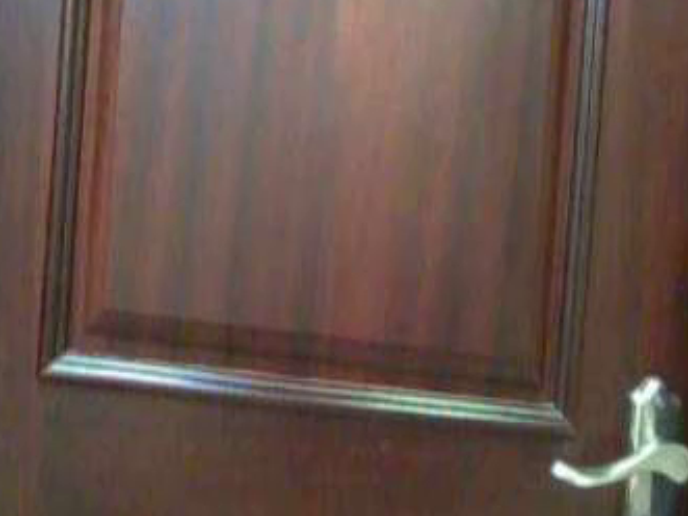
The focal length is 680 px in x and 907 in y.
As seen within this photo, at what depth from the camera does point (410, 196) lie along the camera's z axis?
1.892 feet

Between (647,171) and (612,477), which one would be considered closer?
(612,477)

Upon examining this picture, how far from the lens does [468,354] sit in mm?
572

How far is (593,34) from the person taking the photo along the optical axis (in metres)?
0.591

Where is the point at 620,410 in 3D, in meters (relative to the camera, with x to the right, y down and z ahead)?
(0.239, 0.098, 0.574)

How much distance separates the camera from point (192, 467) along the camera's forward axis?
1.809ft

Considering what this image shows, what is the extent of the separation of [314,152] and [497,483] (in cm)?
26.0

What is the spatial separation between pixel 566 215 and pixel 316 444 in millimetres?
258

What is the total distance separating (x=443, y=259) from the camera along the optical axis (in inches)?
22.67

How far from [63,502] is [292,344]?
0.683ft

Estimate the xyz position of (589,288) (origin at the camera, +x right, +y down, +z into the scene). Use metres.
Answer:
(0.212, 0.019, 0.579)

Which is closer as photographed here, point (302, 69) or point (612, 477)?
point (612, 477)

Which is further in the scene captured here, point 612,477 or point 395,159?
point 395,159

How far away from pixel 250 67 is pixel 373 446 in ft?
0.841

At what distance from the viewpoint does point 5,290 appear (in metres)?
0.551

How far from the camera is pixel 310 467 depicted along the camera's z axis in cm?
55.7

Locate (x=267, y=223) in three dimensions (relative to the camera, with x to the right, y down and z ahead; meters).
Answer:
(-0.063, -0.022, 0.569)

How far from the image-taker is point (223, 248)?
0.566 meters

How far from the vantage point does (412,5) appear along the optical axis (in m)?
0.585

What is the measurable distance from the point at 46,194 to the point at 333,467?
11.23 inches

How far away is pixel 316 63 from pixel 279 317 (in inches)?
6.36
